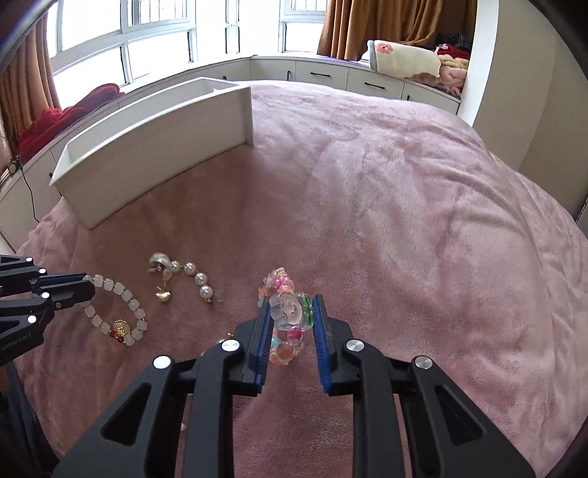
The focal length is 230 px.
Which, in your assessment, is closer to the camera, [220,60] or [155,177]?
[155,177]

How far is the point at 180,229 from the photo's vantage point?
0.722 ft

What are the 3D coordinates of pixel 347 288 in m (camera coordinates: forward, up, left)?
(0.180, -0.037, -0.044)

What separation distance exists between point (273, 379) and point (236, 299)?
0.07m

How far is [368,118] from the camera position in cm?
37.1

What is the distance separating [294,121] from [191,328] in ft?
1.21

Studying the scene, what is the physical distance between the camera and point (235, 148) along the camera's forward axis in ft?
1.04

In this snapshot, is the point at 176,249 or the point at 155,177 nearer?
the point at 176,249

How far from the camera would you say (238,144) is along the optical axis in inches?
12.72

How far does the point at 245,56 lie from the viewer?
1.20m

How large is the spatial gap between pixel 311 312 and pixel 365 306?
7.6cm

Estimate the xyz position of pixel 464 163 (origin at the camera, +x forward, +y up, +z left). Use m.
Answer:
(0.249, 0.121, -0.253)

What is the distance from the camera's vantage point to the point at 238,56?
1.27 meters

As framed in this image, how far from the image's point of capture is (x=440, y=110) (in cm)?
38.4

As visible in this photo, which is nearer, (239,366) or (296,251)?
(239,366)

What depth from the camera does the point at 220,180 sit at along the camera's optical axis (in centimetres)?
26.7

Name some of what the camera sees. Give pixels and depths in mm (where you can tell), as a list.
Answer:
- colourful bead bracelet (287, 313)
- gold heart (164, 296): 175 mm

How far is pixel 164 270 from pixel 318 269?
14.3cm
